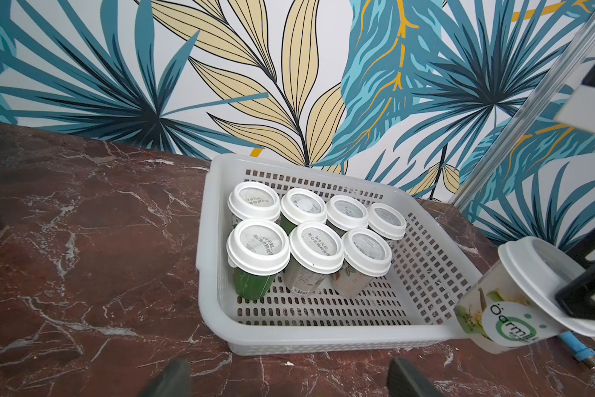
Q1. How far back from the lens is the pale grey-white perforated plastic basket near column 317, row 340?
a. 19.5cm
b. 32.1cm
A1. a. 19.5cm

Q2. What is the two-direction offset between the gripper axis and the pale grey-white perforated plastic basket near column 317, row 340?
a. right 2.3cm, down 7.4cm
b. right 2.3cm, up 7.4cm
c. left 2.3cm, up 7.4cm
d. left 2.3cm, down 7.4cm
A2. a. right 2.3cm, down 7.4cm

